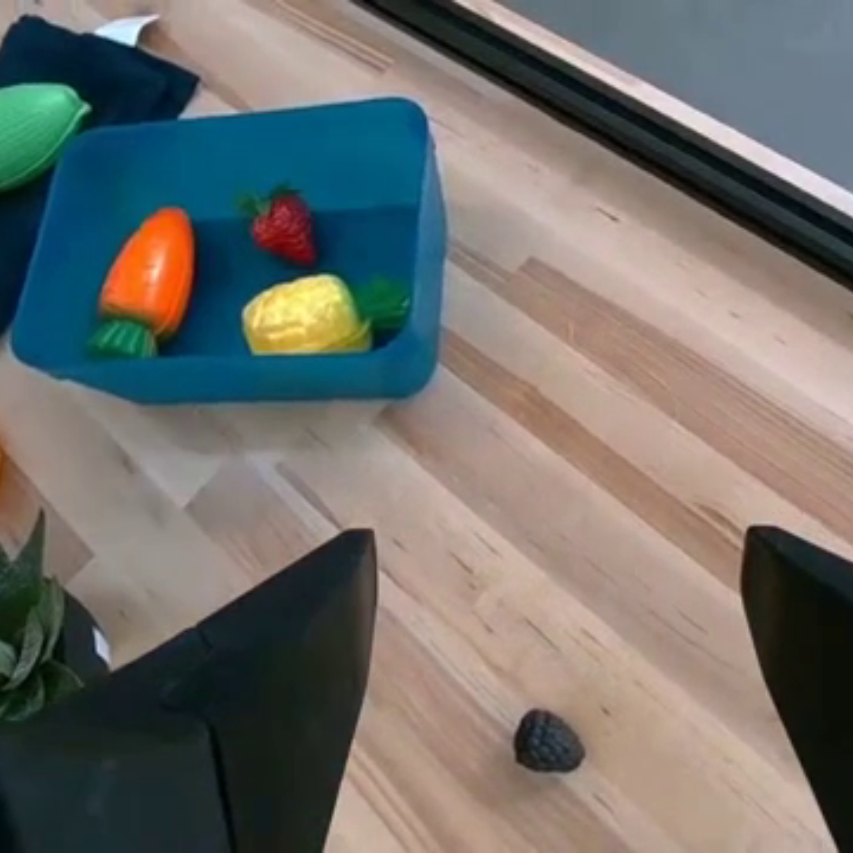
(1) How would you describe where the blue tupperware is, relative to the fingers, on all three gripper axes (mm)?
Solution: Left 83 millimetres / up 51 millimetres / forward 298 millimetres
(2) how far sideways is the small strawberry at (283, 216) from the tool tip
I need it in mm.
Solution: Left 115 millimetres
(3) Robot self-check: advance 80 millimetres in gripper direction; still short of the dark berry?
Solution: Yes
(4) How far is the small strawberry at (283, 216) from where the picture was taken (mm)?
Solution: About 377 millimetres
